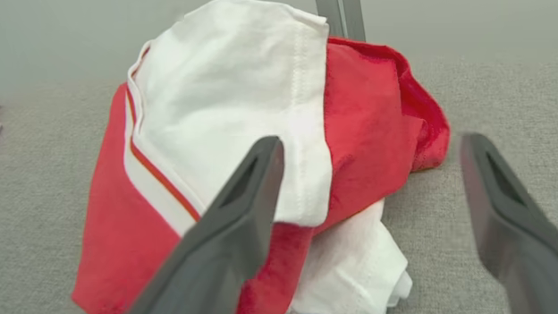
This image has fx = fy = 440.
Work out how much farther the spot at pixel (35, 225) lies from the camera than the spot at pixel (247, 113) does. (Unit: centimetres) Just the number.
11.2

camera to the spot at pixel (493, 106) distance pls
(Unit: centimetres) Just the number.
30.6

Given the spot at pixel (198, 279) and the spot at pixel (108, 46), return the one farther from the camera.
spot at pixel (108, 46)

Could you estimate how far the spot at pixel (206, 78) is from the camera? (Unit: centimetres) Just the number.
21.6

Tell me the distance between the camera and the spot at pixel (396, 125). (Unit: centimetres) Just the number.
24.2

